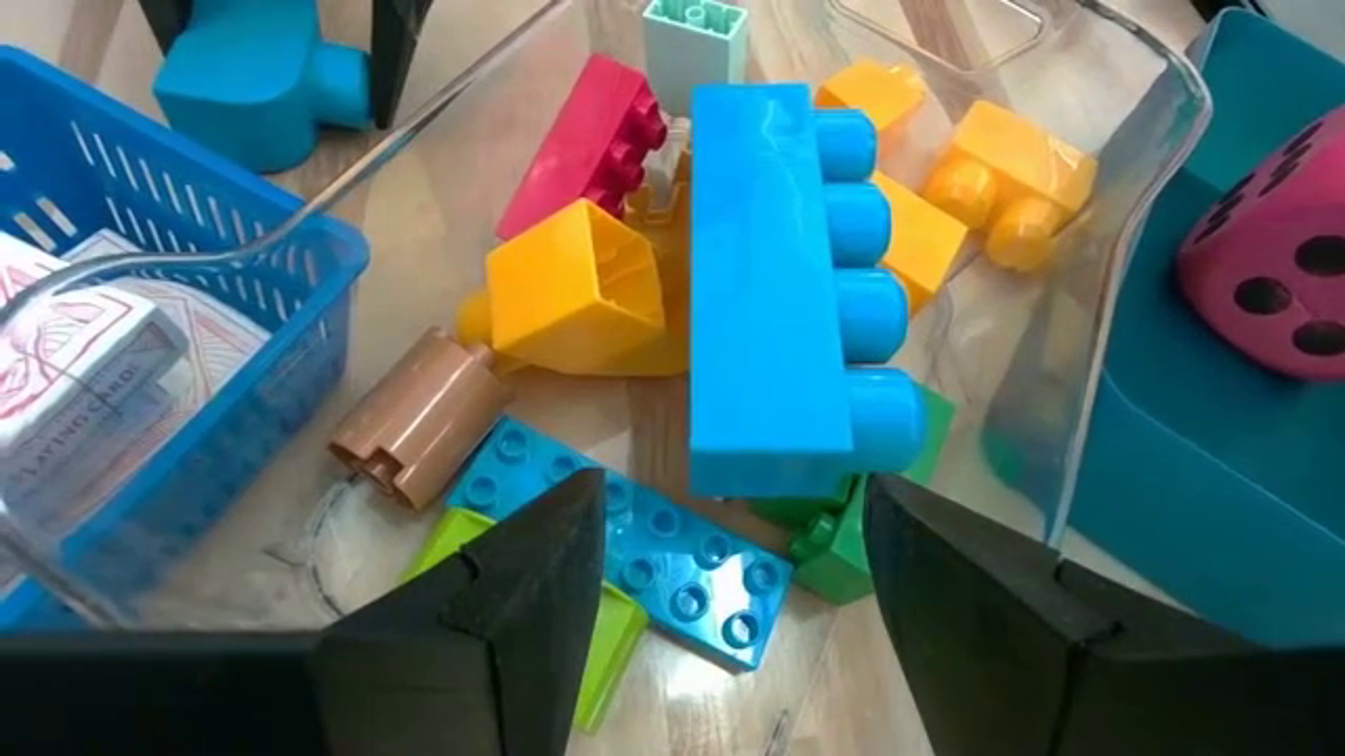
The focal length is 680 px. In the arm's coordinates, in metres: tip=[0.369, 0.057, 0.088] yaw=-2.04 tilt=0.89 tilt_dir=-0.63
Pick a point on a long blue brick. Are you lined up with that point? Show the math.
Long blue brick: at (805, 418)
Where the gripper would land if it went straight down: (648, 607)
Error right in the picture: about 0.028 m
Error up in the picture: about 0.035 m
Picture right, in the arm's axes = (cos(yaw), sin(yaw)) = (cos(-2.04), sin(-2.04)) = (-0.452, -0.892)
Picture up, in the arm's axes = (-sin(yaw), cos(yaw)) = (0.892, -0.452)
Move = error right * picture right + error up * picture up = 0.028 * (-0.452, -0.892) + 0.035 * (0.892, -0.452) = (0.019, -0.041) m
New position = tip + move = (0.369, 0.057) + (0.019, -0.041) = (0.388, 0.016) m
Distance to move = sqrt(0.019^2 + (-0.041)^2) = 0.045 m
Lined up (within 0.02 m)? 0.045 >= 0.02, so no
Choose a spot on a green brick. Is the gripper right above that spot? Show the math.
Green brick: at (623, 620)
Where the gripper would land if it went straight down: (648, 607)
Error right in the picture: about -0.008 m
Error up in the picture: about -0.005 m
Picture right, in the arm's axes = (cos(yaw), sin(yaw)) = (cos(-2.04), sin(-2.04)) = (-0.452, -0.892)
Picture up, in the arm's axes = (-sin(yaw), cos(yaw)) = (0.892, -0.452)
Move = error right * picture right + error up * picture up = -0.008 * (-0.452, -0.892) + (-0.005) * (0.892, -0.452) = (-0.001, 0.009) m
New position = tip + move = (0.369, 0.057) + (-0.001, 0.009) = (0.368, 0.066) m
Distance to move = sqrt((-0.001)^2 + 0.009^2) = 0.009 m
Lined up (within 0.02 m)? 0.009 < 0.02, so yes
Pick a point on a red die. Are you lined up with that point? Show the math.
Red die: at (1264, 250)
Where the gripper would land if it went straight down: (648, 607)
Error right in the picture: about 0.239 m
Error up in the picture: about 0.139 m
Picture right, in the arm's axes = (cos(yaw), sin(yaw)) = (cos(-2.04), sin(-2.04)) = (-0.452, -0.892)
Picture up, in the arm's axes = (-sin(yaw), cos(yaw)) = (0.892, -0.452)
Move = error right * picture right + error up * picture up = 0.239 * (-0.452, -0.892) + 0.139 * (0.892, -0.452) = (0.016, -0.276) m
New position = tip + move = (0.369, 0.057) + (0.016, -0.276) = (0.385, -0.219) m
Distance to move = sqrt(0.016^2 + (-0.276)^2) = 0.276 m
Lined up (within 0.02 m)? 0.276 >= 0.02, so no
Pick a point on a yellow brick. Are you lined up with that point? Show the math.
Yellow brick: at (879, 91)
Where the gripper would land if it went straight down: (648, 607)
Error right in the picture: about 0.091 m
Error up in the picture: about 0.208 m
Picture right, in the arm's axes = (cos(yaw), sin(yaw)) = (cos(-2.04), sin(-2.04)) = (-0.452, -0.892)
Picture up, in the arm's axes = (-sin(yaw), cos(yaw)) = (0.892, -0.452)
Move = error right * picture right + error up * picture up = 0.091 * (-0.452, -0.892) + 0.208 * (0.892, -0.452) = (0.144, -0.175) m
New position = tip + move = (0.369, 0.057) + (0.144, -0.175) = (0.513, -0.118) m
Distance to move = sqrt(0.144^2 + (-0.175)^2) = 0.227 m
Lined up (within 0.02 m)? 0.227 >= 0.02, so no
